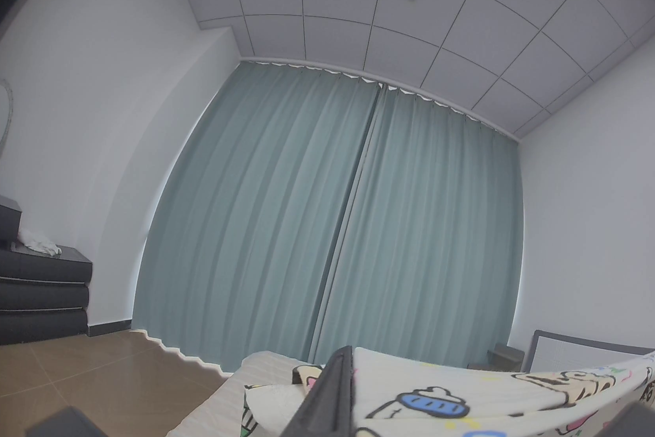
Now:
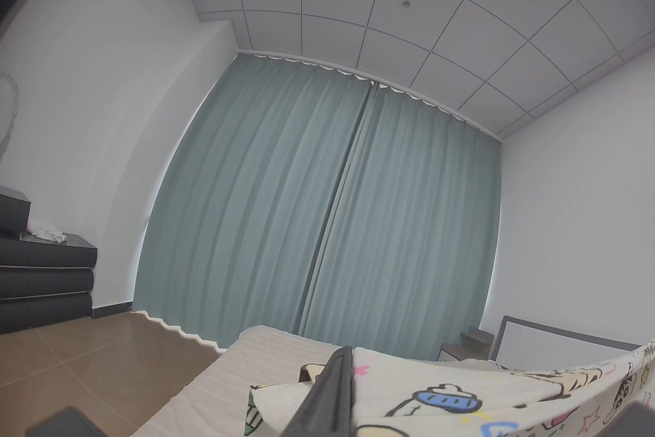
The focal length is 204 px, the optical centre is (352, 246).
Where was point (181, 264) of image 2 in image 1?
[182, 281]
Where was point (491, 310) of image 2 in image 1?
[520, 324]
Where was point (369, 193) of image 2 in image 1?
[383, 200]
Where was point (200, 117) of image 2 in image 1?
[202, 127]
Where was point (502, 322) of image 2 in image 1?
[534, 337]
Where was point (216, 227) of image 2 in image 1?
[218, 241]
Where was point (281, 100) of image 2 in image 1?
[286, 106]
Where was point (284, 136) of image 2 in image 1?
[289, 142]
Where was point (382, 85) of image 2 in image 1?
[391, 86]
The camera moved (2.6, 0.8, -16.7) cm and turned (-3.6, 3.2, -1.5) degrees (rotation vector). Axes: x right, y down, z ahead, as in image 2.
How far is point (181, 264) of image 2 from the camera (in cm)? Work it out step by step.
In image 1: (182, 281)
Lens distortion: too large to triangulate
Estimated depth: about 138.2 cm
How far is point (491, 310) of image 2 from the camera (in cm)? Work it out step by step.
In image 1: (520, 324)
Lens distortion: too large to triangulate
Estimated depth: about 171.3 cm
